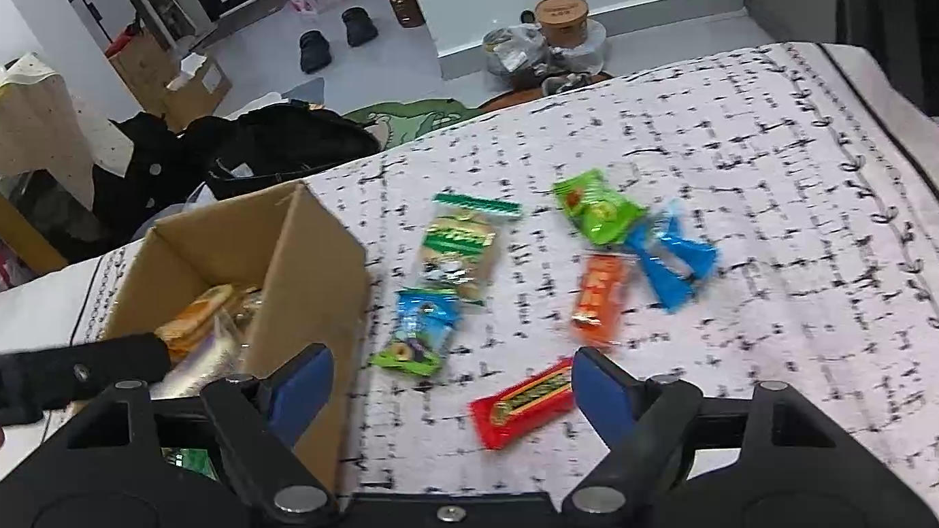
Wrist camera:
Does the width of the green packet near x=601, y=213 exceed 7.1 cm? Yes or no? no
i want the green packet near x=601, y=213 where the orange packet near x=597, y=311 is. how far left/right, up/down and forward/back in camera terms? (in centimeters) left by 1.2 cm, then down by 5.3 cm, then back by 3.6 cm
